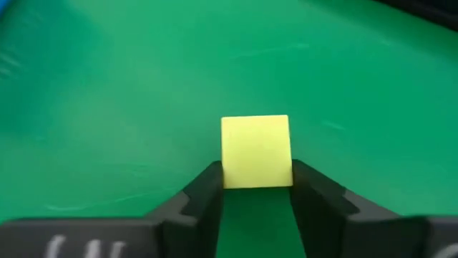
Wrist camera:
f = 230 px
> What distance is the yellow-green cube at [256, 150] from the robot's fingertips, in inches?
Roughly 0.8 in.
